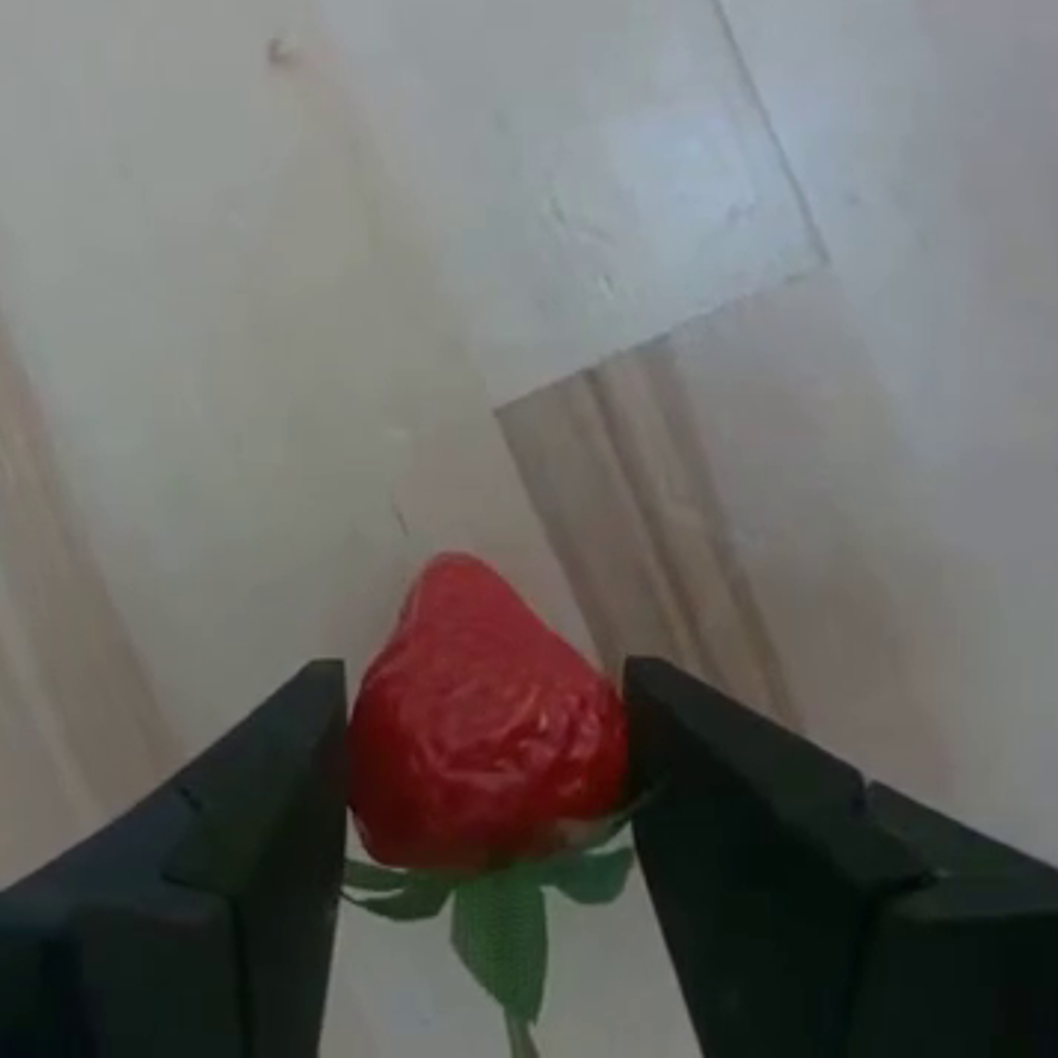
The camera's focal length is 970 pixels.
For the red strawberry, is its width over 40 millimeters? no
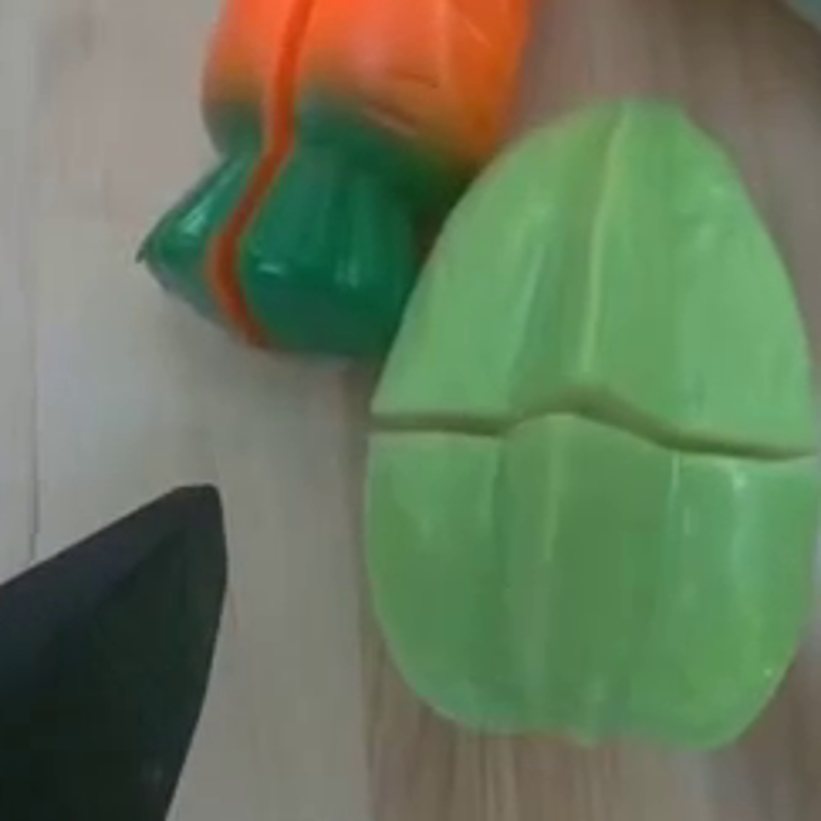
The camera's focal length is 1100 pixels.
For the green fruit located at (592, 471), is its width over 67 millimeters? no
